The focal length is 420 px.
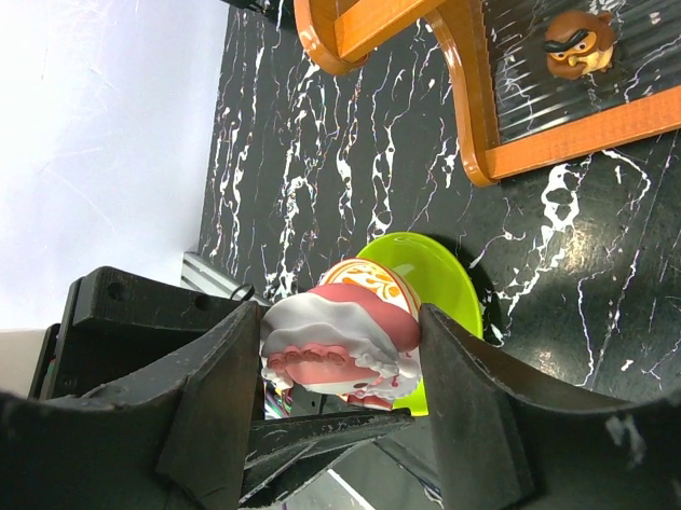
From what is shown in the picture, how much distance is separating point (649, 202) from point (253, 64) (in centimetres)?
49.8

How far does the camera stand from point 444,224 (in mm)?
342

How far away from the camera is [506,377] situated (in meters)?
0.082

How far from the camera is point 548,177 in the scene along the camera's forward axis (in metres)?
0.281

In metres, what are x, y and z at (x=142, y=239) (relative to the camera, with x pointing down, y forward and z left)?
(-0.024, 0.664, 0.310)

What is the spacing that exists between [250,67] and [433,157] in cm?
34.6

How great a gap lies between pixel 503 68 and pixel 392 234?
150 mm

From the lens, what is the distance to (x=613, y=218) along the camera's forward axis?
252 mm

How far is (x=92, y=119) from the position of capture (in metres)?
0.581

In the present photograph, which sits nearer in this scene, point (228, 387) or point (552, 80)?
point (228, 387)

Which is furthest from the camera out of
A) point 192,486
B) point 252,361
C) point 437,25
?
point 437,25

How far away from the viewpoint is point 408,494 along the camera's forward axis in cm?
36.0

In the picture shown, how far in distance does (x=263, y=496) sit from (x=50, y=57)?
0.604 meters

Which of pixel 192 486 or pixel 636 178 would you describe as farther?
pixel 636 178

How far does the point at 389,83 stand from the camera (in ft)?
1.275

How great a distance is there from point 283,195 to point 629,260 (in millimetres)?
367

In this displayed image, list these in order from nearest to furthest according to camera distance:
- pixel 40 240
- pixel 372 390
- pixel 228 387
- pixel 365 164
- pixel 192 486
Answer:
pixel 192 486 → pixel 228 387 → pixel 372 390 → pixel 365 164 → pixel 40 240

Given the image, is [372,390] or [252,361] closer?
[252,361]

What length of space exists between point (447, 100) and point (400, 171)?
70mm

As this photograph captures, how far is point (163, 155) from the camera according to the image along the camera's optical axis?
65.0cm

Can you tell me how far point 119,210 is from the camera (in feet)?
2.074

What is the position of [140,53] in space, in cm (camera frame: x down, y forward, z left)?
(-28.4, 59.5, 28.1)

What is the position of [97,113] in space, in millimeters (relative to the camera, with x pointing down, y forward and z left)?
(-195, 583, 335)
